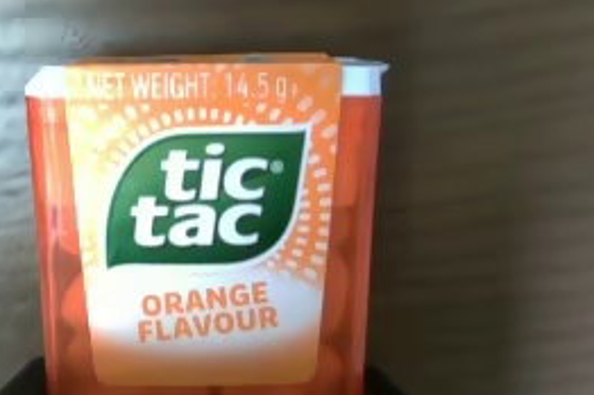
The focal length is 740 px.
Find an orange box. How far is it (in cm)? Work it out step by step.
Position in the image: (202, 155)
Endpoints: (44, 299), (366, 299)
Apparent span = 366 - 44 = 322 px
True span: about 3.4 cm
Distance from the camera = focal length * true span / apparent span = 740 * 3.4 / 322 = 7.8 cm
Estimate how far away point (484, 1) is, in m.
0.11
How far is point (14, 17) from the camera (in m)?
0.10
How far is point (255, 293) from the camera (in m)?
0.08
